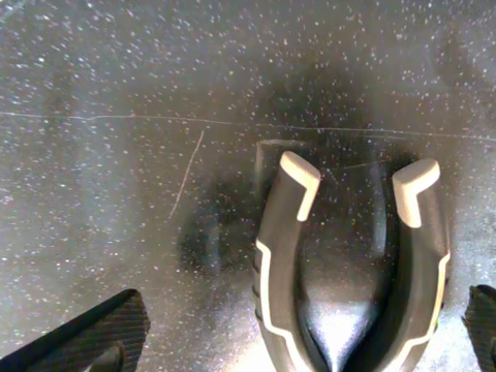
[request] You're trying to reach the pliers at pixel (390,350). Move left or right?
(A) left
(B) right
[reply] B
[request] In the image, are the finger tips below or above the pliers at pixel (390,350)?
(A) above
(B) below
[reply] A
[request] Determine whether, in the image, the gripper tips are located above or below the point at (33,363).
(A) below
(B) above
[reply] B
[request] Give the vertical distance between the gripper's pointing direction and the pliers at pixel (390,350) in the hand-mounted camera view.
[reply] 1.7 centimetres down
